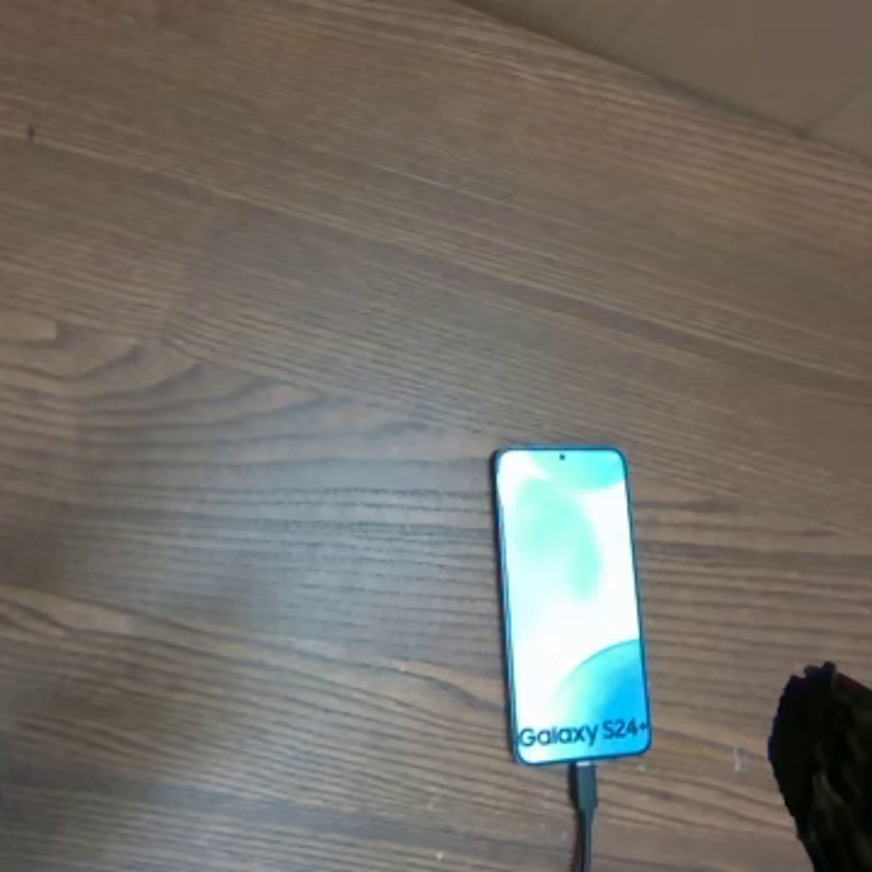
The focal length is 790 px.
the phone located at <577, 693> offset left or right: right: 4 inches
